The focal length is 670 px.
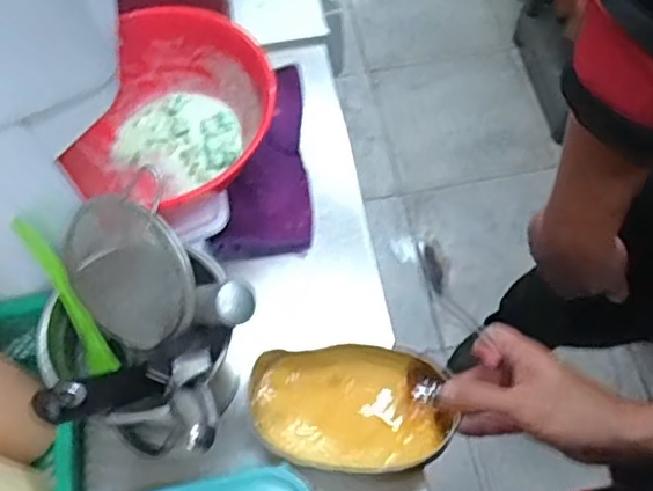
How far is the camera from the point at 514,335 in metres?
0.526

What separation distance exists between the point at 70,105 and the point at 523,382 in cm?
36.1

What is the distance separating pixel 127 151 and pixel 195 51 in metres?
0.112

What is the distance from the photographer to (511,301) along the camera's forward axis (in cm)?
140.3

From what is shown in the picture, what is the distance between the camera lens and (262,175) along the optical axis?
25.65 inches

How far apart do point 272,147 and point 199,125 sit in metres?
0.076

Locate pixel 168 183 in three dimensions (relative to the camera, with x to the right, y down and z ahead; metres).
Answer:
(-0.142, -0.056, 0.607)

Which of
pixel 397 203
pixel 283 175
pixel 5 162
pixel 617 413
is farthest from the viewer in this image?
pixel 397 203

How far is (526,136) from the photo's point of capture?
165.9 cm

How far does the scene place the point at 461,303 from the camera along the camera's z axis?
4.856ft

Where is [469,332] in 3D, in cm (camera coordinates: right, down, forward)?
(31.0, 18.9, 144.0)

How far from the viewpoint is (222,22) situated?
22.73 inches

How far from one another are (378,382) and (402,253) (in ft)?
3.312

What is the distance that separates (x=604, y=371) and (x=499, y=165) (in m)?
0.536

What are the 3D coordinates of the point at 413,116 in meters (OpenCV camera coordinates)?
(0.220, -0.325, 1.666)

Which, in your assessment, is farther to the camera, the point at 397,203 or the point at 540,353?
the point at 397,203

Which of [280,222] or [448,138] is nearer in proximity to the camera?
[280,222]

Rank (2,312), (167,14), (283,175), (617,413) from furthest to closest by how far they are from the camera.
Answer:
1. (283,175)
2. (167,14)
3. (2,312)
4. (617,413)

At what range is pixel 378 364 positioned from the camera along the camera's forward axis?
0.553 metres

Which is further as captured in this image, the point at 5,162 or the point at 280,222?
the point at 280,222

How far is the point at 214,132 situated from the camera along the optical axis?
61.6 centimetres

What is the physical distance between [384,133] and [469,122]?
8.51 inches

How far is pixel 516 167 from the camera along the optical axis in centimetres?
162.2
